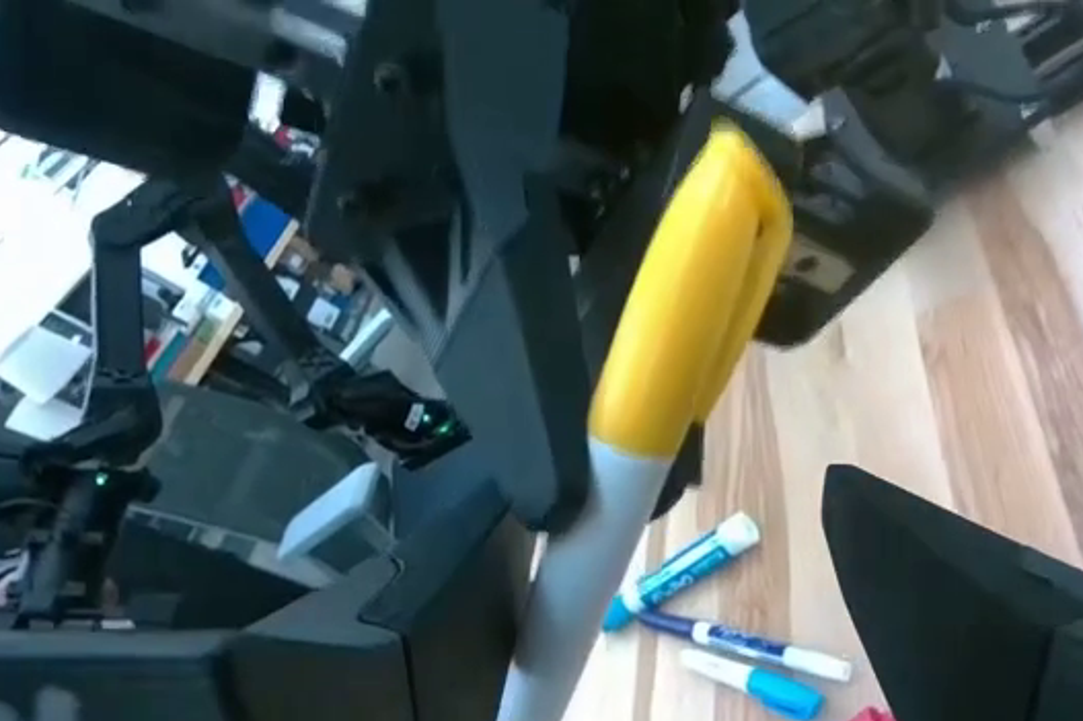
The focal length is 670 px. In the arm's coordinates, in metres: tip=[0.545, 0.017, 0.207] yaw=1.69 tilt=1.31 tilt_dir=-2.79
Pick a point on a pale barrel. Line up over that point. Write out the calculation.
Pale barrel: at (588, 539)
Spot straight below the gripper: (680, 486)
Offset right in the picture ≈ -0.001 m
Offset up in the picture ≈ -0.020 m
Picture right, in the arm's axes = (cos(yaw), sin(yaw)) = (cos(1.69), sin(1.69)) = (-0.119, 0.993)
Picture up, in the arm's axes = (-sin(yaw), cos(yaw)) = (-0.993, -0.119)
Move = offset right × picture right + offset up × picture up = -0.001 × (-0.119, 0.993) + (-0.020) × (-0.993, -0.119) = (0.020, 0.001) m
Goal = tip + move = (0.545, 0.017) + (0.020, 0.001) = (0.565, 0.018) m
Length of the move = √(0.020² + 0.001²) = 0.02002 m
Lined up already (within 0.02 m)? 0.02002 ≥ 0.02, so no
